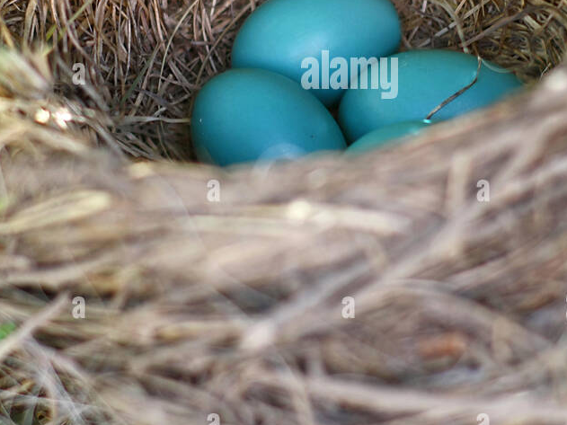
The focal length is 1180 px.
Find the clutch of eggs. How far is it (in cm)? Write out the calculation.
Location: (331, 75)
Endpoints: (196, 98), (509, 72)
Size in the image = √((509 − 196)² + (98 − 72)²) = 314 px
True size ≈ 5.1 cm
Depth = focal length × true size / size in the image = 1180 × 5.1 / 314 = 19.2 cm
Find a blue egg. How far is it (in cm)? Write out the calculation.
Location: (422, 90)
Endpoints: (338, 110), (511, 73)
Size in the image = √((511 − 338)² + (110 − 73)²) = 177 px
True size ≈ 2.8 cm
Depth = focal length × true size / size in the image = 1180 × 2.8 / 177 = 18.7 cm
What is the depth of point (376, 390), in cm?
13.0
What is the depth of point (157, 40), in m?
0.199
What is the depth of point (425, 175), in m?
0.140
